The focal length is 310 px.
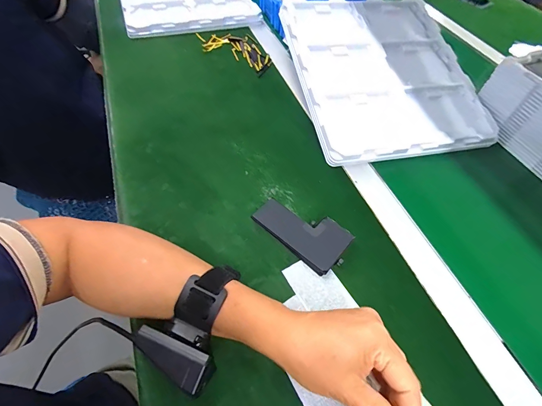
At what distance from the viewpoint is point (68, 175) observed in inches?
25.07

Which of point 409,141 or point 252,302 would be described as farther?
point 409,141

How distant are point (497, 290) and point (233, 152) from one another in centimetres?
41.8

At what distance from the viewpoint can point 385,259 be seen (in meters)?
0.358

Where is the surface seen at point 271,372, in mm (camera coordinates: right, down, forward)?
(1, 155, 282)

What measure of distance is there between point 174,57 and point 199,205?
386mm

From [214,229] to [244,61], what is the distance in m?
0.370

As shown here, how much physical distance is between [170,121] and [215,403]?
0.377m

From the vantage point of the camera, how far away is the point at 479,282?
1.473ft

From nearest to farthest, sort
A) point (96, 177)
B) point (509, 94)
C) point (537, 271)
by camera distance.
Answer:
point (537, 271) < point (509, 94) < point (96, 177)

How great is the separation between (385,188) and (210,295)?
29.1cm

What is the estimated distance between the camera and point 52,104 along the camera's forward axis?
0.503 m

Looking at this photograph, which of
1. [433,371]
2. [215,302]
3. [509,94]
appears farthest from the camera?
[509,94]

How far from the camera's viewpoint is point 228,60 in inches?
22.43

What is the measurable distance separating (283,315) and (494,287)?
1.171 ft

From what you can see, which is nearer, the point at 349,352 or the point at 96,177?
the point at 349,352

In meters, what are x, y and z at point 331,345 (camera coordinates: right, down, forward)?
(0.044, 0.104, 0.226)

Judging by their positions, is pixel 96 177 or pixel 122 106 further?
pixel 96 177

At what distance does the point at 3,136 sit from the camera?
508 mm

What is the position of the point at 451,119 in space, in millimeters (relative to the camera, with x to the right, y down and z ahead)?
(284, -133, 488)

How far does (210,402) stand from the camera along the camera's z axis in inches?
10.42

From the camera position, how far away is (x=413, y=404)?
215 mm

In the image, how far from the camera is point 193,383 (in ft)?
0.789
